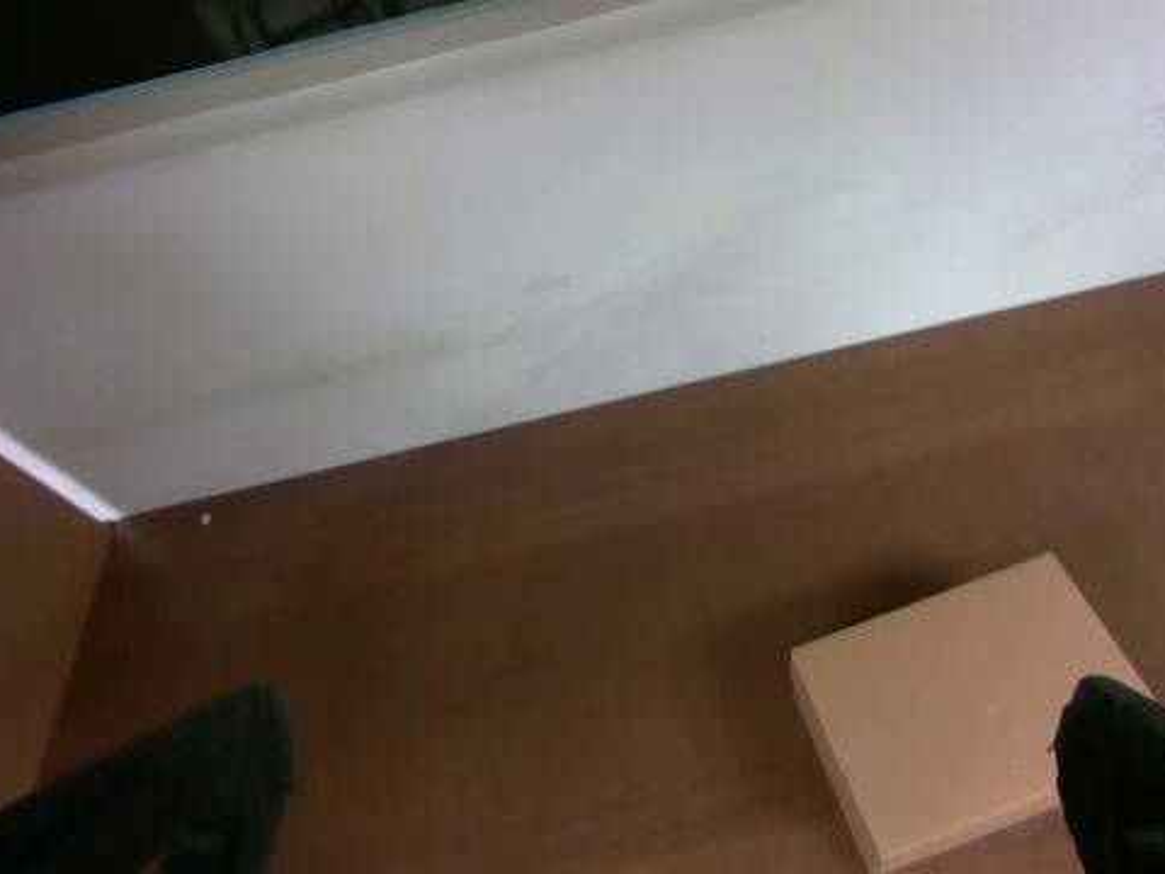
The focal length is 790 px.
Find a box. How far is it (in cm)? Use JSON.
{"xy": [933, 690], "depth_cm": 50.2}
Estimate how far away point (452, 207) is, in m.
0.61
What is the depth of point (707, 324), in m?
0.76
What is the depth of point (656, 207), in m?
0.65
